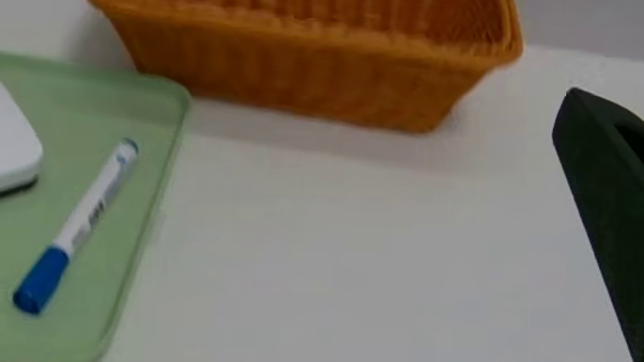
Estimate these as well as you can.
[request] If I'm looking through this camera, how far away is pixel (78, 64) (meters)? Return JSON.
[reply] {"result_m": 0.555}
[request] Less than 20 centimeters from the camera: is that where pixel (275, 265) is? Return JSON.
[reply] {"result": false}
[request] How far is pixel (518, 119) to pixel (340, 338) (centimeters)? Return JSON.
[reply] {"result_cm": 26.1}
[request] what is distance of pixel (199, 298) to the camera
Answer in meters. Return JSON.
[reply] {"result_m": 0.428}
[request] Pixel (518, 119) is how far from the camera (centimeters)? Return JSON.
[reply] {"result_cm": 61.0}
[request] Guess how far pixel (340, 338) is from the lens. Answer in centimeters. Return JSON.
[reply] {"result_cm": 42.5}
